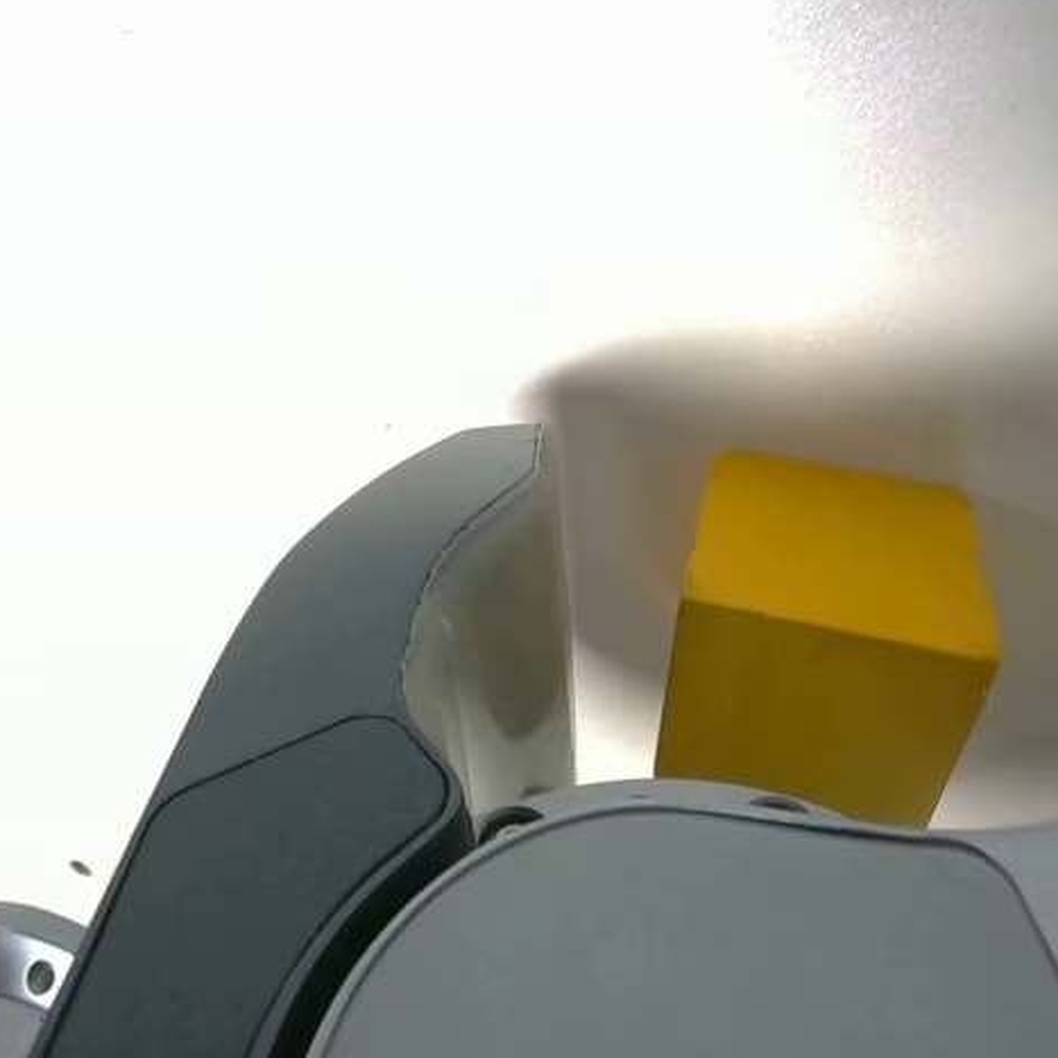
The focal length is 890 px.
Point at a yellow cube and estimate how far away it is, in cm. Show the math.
Pixel: (834, 630)
Edge pixels: (677, 613), (996, 668)
Size in the image = √((996 - 677)² + (668 - 613)²) = 324 px
Physical size ≈ 4.0 cm
Distance = focal length × physical size / size in the image = 890 × 4.0 / 324 = 11.0 cm
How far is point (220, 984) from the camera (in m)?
0.058
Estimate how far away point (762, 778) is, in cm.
12.5
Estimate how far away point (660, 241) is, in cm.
13.1
